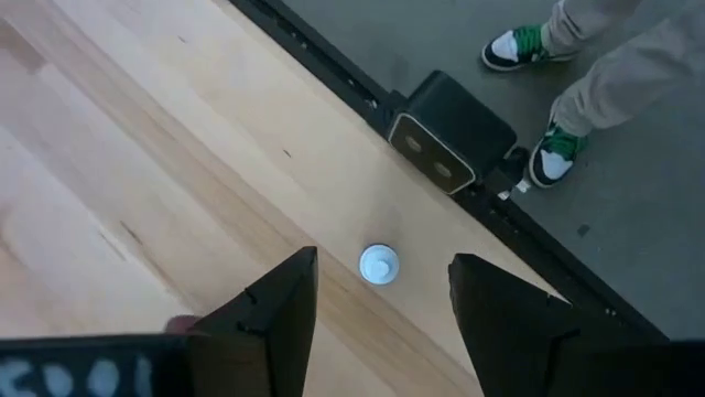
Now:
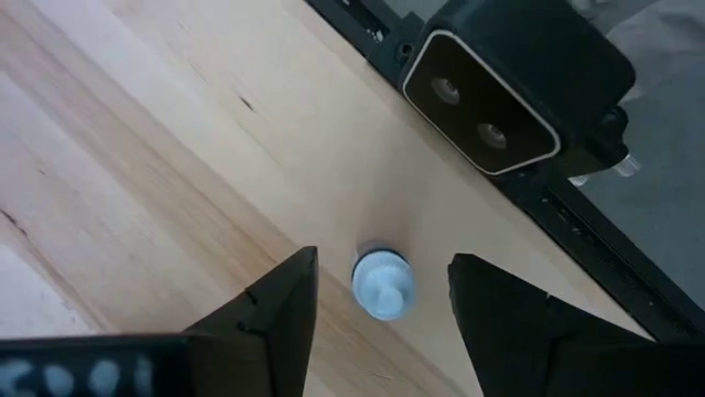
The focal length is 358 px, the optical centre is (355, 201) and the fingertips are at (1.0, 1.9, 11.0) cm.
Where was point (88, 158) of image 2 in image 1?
[182, 191]
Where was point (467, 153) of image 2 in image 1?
[432, 180]
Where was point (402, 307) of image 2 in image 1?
[387, 273]
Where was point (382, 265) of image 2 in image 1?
[375, 251]
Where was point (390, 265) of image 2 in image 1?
[381, 250]
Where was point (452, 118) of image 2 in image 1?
[419, 159]
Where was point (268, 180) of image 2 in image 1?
[301, 202]
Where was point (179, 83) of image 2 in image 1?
[243, 142]
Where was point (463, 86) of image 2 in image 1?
[421, 142]
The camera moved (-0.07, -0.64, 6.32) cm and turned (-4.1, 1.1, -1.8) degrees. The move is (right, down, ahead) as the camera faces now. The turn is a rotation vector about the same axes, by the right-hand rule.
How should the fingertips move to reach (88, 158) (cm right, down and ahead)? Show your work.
Same point in image 1: (182, 191)
Lens distortion: small
Without the rotation = (182, 191) rotated by (4.1, -1.1, 1.8) degrees = (173, 159)
Shift in x = 173 - 88 = 85 px
Pixels from centre = 173 - 355 = -182 px
Depth = (focal length × move right - pixels from centre × move ahead) / shift = (358 × (-0.07) - (-182) × 6.32) / 85 = (-25.06 - (-1150.24)) / 85 = 1125.18 / 85 = 13.2 cm
Right of the camera ≈ -10.0 cm
Down from the camera ≈ -1.6 cm
From the fingertips = (right, down, depth) - fingertips = (-10.0, -1.6, 13.2) - (1.0, 1.9, 11.0) = (-11.0, -3.5, 2.2) cm
If I closed now, would that point be between the fingertips? no
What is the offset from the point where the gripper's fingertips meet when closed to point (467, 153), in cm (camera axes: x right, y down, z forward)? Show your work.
Same point in image 1: (432, 180)
Lens distortion: small
Without the rotation = (432, 180) rotated by (4.1, -1.1, 1.8) degrees = (426, 157)
Shift in x = 426 - 467 = -41 px
Pixels from centre = 426 - 355 = 71 px
Depth = (focal length × move right - pixels from centre × move ahead) / shift = (358 × (-0.07) - 71 × 6.32) / (-41) = (-25.06 - 448.72) / (-41) = -473.78 / (-41) = 11.6 cm
Right of the camera = (x - centre x) × depth / focal length = (467 - 355) × 11.6 / 358 = 3.6 cm
Down from the camera = (y - centre y) × depth / focal length = (153 - 201) × 11.6 / 358 = -1.6 cm
From the fingertips = (right, down, depth) - fingertips = (3.6, -1.6, 11.6) - (1.0, 1.9, 11.0) = (2.6, -3.5, 0.6) cm
If I closed now, would that point be between the fingertips? no
